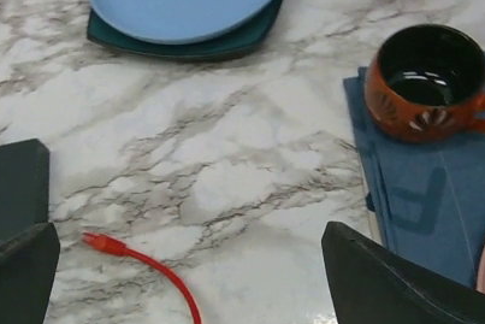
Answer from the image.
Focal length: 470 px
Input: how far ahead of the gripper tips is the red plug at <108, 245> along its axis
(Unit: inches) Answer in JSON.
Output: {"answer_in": 4.5}
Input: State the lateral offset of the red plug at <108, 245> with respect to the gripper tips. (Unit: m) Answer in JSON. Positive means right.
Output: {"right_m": -0.068}
